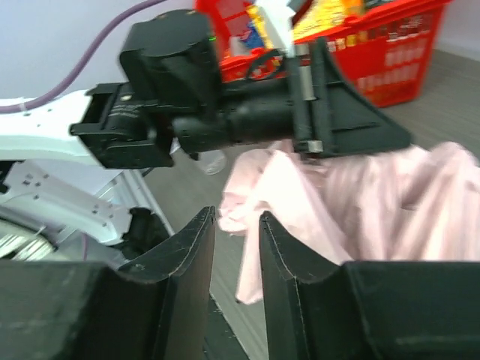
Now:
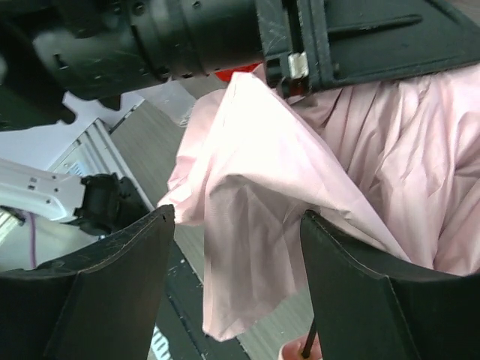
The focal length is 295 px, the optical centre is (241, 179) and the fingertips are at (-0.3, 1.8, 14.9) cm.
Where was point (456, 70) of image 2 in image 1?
[396, 150]
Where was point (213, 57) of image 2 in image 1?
[264, 136]
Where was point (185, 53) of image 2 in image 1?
[251, 133]
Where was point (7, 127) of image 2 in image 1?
[135, 167]
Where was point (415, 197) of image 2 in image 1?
[377, 219]
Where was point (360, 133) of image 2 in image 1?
[347, 181]
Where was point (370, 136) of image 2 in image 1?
[352, 183]
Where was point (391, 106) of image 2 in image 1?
[364, 167]
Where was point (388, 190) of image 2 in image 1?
[363, 214]
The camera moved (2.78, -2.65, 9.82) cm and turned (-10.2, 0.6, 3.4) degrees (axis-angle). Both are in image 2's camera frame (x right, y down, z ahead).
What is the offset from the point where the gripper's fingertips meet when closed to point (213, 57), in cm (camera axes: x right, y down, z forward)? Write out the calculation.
Match in image 1: (264, 136)
Lens distortion: small
Corrected for the turn = (264, 136) rotated by (10.2, -0.6, -3.4) degrees = (258, 79)
Shift in x = 258 - 213 = 45 px
Pixels from centre = 258 - 241 = 17 px
Depth = (focal length * move right - pixels from centre * move ahead) / shift = (295 * 2.78 - 17 * 9.82) / 45 = (820.1 - 166.94) / 45 = 653.16 / 45 = 14.5 cm
Right of the camera = (x - centre x) * depth / focal length = (213 - 241) * 14.5 / 295 = -1.4 cm
Down from the camera = (y - centre y) * depth / focal length = (57 - 179) * 14.5 / 295 = -6.0 cm
From the fingertips = (right, down, depth) - fingertips = (-1.4, -6.0, 14.5) - (-0.3, 1.8, 14.9) = (-1.1, -7.8, -0.4) cm
Between the fingers? no
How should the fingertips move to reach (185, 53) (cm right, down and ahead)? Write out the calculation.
Match in image 1: (251, 133)
Lens distortion: small
Corrected for the turn = (251, 133) rotated by (10.2, -0.6, -3.4) degrees = (244, 77)
Shift in x = 244 - 185 = 59 px
Pixels from centre = 244 - 241 = 3 px
Depth = (focal length * move right - pixels from centre * move ahead) / shift = (295 * 2.78 - 3 * 9.82) / 59 = (820.1 - 29.46) / 59 = 790.64 / 59 = 13.4 cm
Right of the camera = (x - centre x) * depth / focal length = (185 - 241) * 13.4 / 295 = -2.5 cm
Down from the camera = (y - centre y) * depth / focal length = (53 - 179) * 13.4 / 295 = -5.7 cm
From the fingertips = (right, down, depth) - fingertips = (-2.5, -5.7, 13.4) - (-0.3, 1.8, 14.9) = (-2.2, -7.5, -1.5) cm
Between the fingers? no
